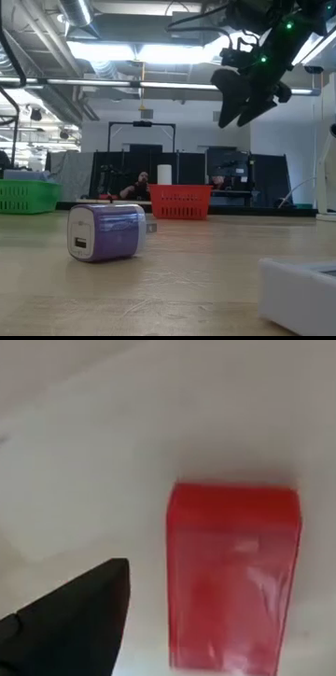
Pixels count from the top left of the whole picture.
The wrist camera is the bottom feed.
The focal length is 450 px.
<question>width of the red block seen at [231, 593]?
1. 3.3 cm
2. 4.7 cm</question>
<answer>1</answer>
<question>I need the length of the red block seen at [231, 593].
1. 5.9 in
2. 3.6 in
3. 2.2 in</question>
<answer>3</answer>
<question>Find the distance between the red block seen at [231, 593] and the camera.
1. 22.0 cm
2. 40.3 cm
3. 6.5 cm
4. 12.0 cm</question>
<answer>4</answer>
